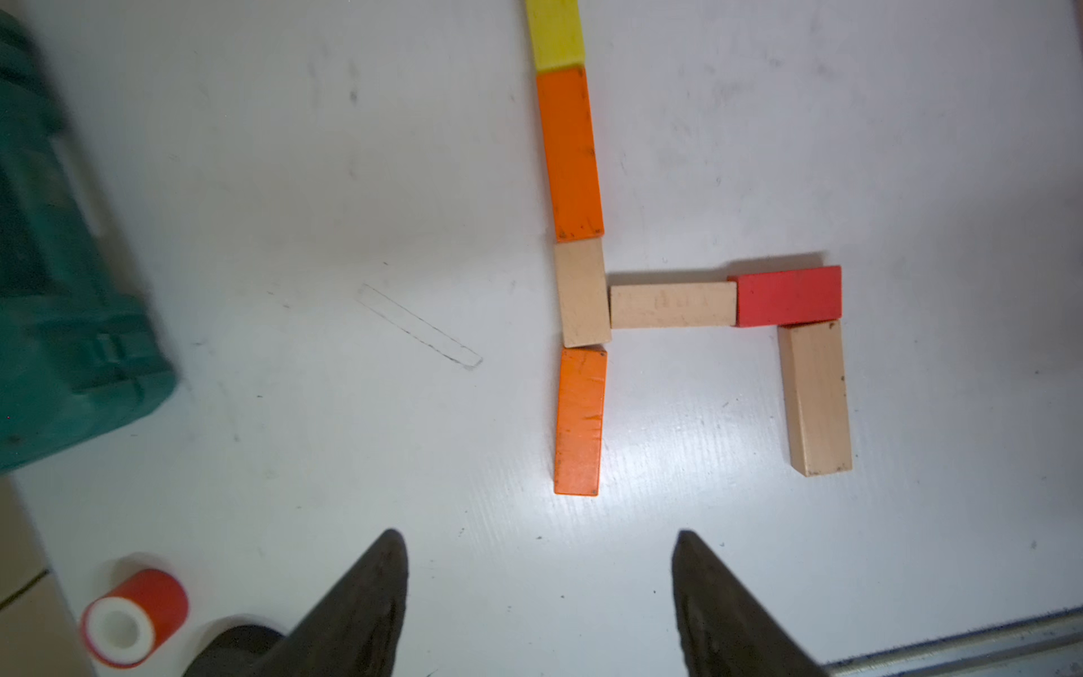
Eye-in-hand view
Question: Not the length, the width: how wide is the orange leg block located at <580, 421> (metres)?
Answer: approximately 0.028 m

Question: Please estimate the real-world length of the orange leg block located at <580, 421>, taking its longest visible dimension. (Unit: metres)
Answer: approximately 0.089 m

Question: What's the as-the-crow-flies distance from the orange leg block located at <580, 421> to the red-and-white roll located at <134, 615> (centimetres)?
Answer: approximately 31.5 cm

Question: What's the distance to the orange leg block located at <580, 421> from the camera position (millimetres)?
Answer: approximately 235 mm

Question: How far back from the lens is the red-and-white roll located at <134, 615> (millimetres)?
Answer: approximately 246 mm

